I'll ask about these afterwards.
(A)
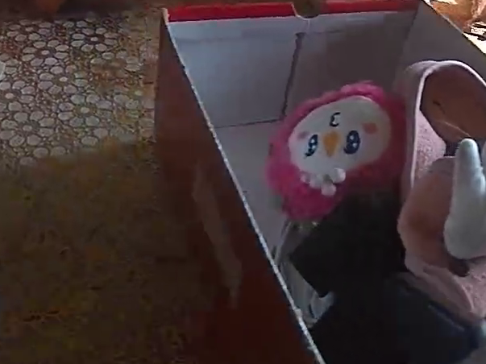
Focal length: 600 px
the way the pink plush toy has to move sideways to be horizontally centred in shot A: left.
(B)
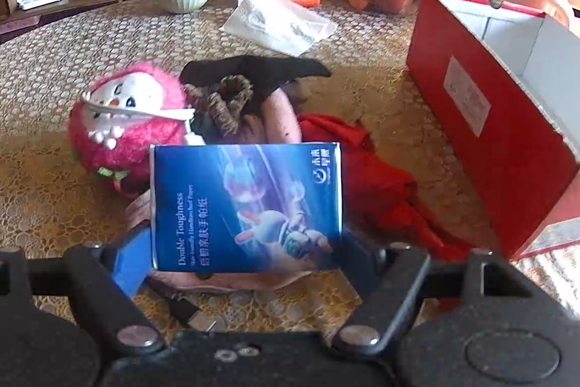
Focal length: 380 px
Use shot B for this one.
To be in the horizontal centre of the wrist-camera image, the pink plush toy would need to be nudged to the right.
